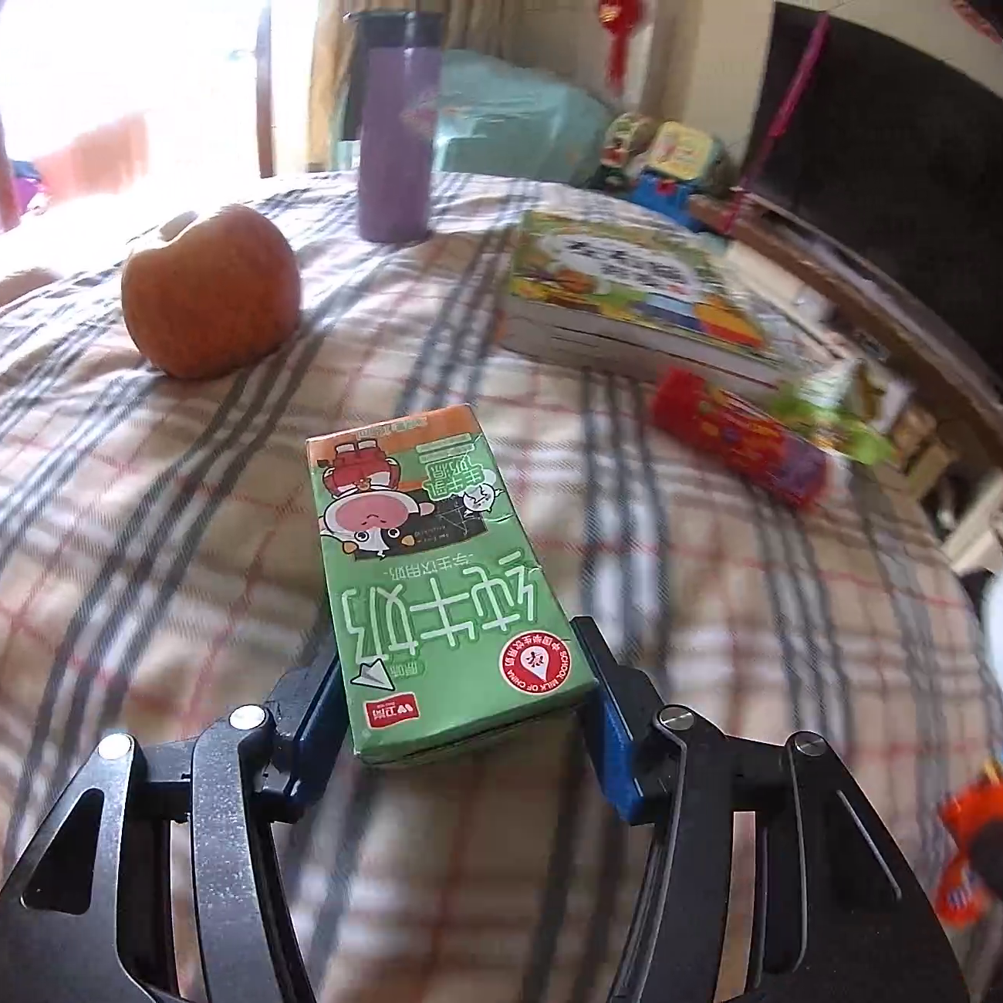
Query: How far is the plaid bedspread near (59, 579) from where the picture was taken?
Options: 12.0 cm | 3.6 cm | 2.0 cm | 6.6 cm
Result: 12.0 cm
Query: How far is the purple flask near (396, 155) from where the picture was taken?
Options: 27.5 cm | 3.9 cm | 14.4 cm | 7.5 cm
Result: 27.5 cm
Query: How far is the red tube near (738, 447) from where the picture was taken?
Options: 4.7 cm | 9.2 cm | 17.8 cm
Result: 17.8 cm
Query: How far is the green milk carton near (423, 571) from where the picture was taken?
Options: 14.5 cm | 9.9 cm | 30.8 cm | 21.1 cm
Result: 9.9 cm
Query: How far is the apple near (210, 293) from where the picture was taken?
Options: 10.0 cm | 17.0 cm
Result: 17.0 cm
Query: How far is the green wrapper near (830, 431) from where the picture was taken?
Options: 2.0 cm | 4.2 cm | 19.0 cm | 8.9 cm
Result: 19.0 cm
